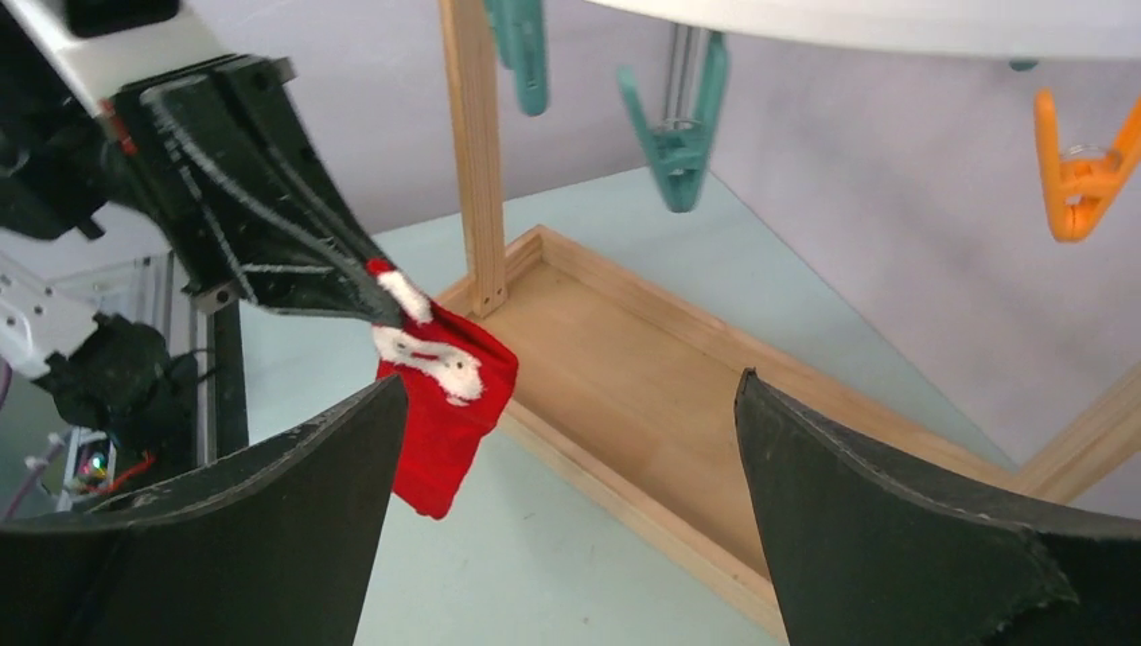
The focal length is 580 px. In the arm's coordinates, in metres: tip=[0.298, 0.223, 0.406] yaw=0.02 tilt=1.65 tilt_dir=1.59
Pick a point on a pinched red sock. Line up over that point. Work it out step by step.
Pinched red sock: pixel (454, 364)
Going straight down, the gripper lands: below the image
Gap right in the image ≈ -0.047 m
Gap up in the image ≈ 0.067 m
Image right, in the arm's axes = (cos(yaw), sin(yaw)) = (cos(0.02), sin(0.02)) = (1.000, 0.020)
Image up, in the arm's axes = (-sin(yaw), cos(yaw)) = (-0.020, 1.000)
Move = gap right × image right + gap up × image up = -0.047 × (1.000, 0.020) + 0.067 × (-0.020, 1.000) = (-0.048, 0.066) m
Goal = tip + move = (0.298, 0.223) + (-0.048, 0.066) = (0.250, 0.289) m
Length of the move = √((-0.048)² + 0.066²) = 0.082 m
Lined up before the move (within 0.02 m)? 0.082 ≥ 0.02, so no
